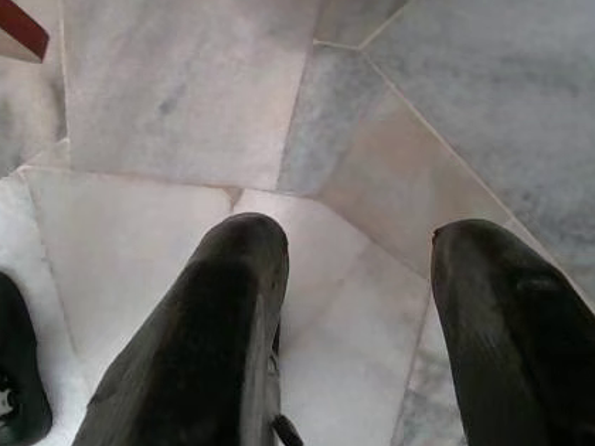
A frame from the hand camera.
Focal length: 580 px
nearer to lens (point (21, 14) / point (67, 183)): point (21, 14)
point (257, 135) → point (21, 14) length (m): 0.32
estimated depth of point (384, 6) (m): 0.64
